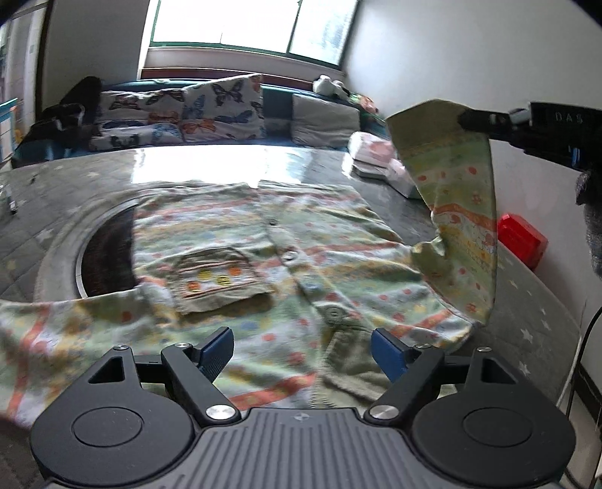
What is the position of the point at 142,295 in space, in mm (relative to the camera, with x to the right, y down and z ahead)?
(-128, 25, 196)

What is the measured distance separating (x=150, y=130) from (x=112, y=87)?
521 mm

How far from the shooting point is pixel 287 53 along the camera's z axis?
2.266m

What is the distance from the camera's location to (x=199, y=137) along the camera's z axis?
60.26 inches

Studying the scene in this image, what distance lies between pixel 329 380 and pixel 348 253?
0.167 meters

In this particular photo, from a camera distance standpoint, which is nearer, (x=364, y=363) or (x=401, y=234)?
(x=364, y=363)

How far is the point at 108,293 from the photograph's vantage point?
0.203m

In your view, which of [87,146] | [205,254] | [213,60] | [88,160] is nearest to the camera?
[205,254]

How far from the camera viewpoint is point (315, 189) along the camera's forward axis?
0.435m

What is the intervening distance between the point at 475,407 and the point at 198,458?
0.216ft

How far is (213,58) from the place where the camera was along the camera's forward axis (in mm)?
1925

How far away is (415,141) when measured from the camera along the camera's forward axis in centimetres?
21.9

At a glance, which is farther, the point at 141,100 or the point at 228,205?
the point at 141,100

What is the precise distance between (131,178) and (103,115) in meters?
1.510

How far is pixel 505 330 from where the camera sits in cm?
27.8

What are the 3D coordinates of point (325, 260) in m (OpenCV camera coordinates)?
(0.023, -0.005, 0.296)

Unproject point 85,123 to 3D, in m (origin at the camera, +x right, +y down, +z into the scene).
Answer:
(-1.285, -0.834, 1.114)

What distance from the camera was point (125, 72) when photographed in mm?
1272

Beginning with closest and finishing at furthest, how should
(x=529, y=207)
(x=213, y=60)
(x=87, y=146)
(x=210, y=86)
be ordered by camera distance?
(x=87, y=146), (x=529, y=207), (x=210, y=86), (x=213, y=60)

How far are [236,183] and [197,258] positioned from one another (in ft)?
0.598

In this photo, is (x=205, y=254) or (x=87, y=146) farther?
(x=87, y=146)

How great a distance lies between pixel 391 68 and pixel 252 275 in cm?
268.3

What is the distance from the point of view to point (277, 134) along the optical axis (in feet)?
6.302
